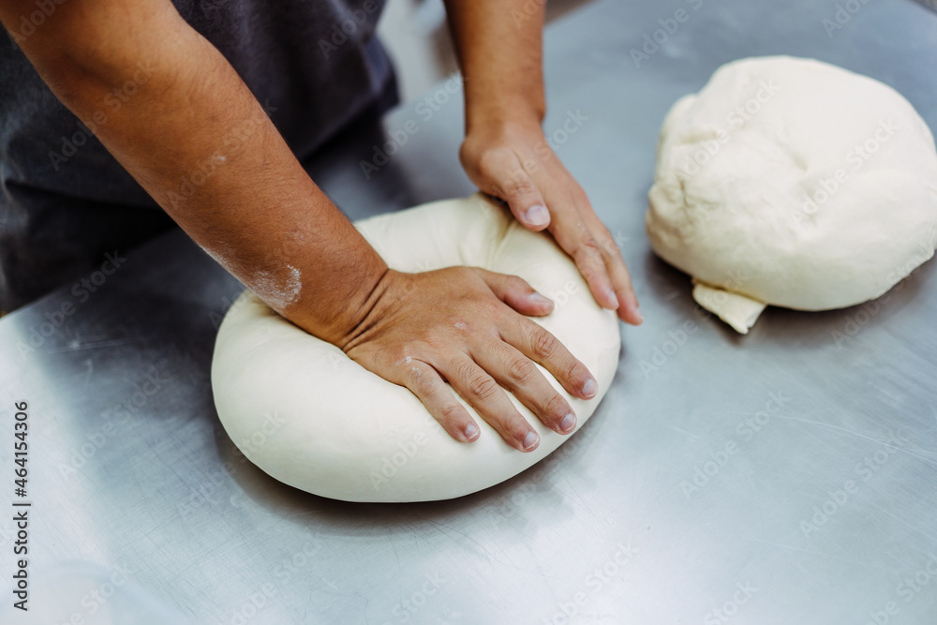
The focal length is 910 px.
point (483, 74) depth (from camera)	81.8 centimetres.
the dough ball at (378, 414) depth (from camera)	66.2 centimetres.
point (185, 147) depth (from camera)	60.8 centimetres.
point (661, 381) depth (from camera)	77.5 centimetres.
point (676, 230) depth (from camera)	79.2 centimetres.
